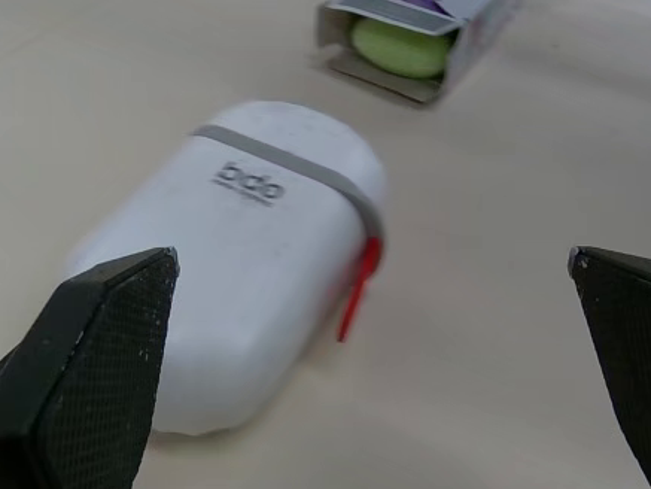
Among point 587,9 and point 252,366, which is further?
point 587,9

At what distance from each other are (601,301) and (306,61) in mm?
225

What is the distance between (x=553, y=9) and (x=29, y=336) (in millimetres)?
358

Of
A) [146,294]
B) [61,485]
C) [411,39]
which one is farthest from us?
[411,39]

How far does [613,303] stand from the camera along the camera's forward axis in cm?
8.8

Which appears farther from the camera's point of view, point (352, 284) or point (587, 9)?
point (587, 9)

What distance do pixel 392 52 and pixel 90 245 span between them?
0.18 m

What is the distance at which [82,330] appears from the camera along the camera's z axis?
67 mm

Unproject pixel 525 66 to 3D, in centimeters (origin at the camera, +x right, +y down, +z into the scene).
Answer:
(10.3, -9.2, 29.9)

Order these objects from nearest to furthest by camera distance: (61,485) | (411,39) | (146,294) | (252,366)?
(61,485)
(146,294)
(252,366)
(411,39)

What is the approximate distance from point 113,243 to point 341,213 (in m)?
0.06

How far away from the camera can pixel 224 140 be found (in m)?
0.17

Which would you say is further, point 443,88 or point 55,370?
point 443,88

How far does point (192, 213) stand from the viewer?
154 mm

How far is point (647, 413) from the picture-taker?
0.08 meters

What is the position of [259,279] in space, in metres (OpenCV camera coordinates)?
(-0.016, 0.008, 0.142)

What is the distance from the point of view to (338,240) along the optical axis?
15.9 centimetres

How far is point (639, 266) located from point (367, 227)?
0.299 feet

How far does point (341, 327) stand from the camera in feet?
0.56

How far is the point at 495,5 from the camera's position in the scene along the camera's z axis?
0.28m

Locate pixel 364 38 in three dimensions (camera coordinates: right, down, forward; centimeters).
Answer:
(1.8, -9.6, 26.9)

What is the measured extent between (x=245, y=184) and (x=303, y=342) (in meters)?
0.05

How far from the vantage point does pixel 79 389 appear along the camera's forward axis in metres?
0.06
